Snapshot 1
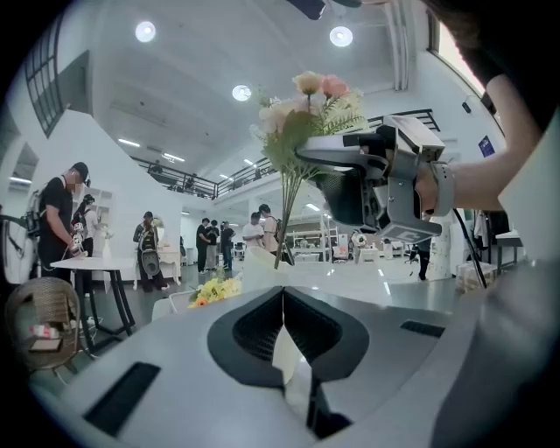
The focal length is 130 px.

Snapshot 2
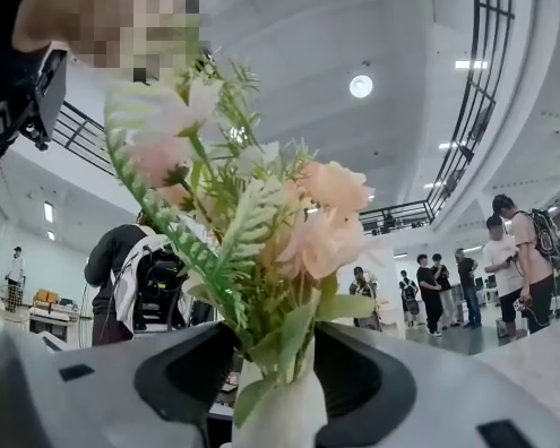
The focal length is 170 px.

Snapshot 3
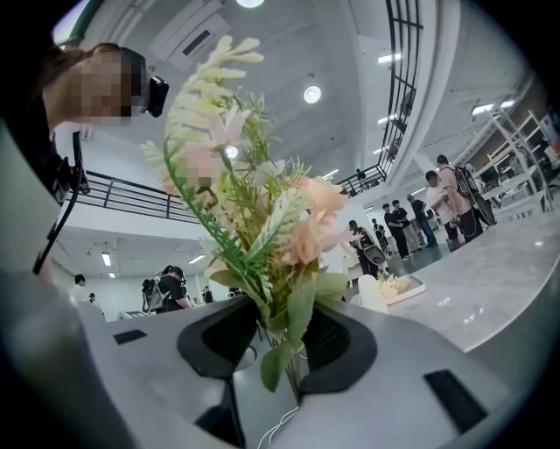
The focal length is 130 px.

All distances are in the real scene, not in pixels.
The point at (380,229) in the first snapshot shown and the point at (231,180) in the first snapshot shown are 5418 millimetres apart.
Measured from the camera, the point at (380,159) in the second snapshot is 4892 millimetres away.
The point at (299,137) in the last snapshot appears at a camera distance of 4573 millimetres.
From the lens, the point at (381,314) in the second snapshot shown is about 2410 millimetres away.
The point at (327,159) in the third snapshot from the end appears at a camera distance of 132 millimetres.
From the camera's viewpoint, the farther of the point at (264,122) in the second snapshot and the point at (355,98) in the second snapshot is the point at (264,122) in the second snapshot.
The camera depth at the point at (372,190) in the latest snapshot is 3975 millimetres.
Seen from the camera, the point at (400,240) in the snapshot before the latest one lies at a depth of 3755 millimetres.
